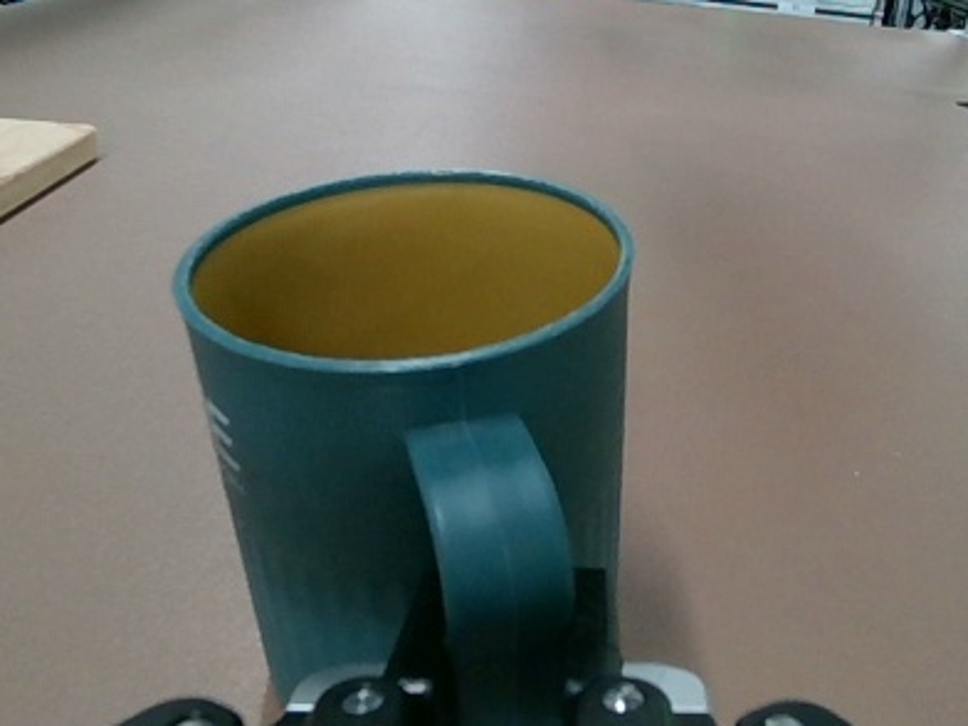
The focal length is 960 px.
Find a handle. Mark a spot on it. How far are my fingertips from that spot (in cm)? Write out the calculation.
Where the fingertips would meet: pixel (515, 626), depth ≈ 16.4 cm
Handle: pixel (495, 512), depth ≈ 13.1 cm
Ahead = object depth - fingertip depth = 13.1 - 16.4 = -3.3 cm
Right of the fingertips ≈ -0.1 cm
Down from the fingertips ≈ -2.8 cm
Straight-line distance = √(ahead² + right² + down²) = √((-3.3)² + (-0.1)² + (-2.8)²) = 4.3 cm
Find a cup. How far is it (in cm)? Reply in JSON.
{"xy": [411, 334], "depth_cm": 21.0}
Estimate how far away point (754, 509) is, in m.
0.270
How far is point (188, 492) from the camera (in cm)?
25.3
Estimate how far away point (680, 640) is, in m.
0.220
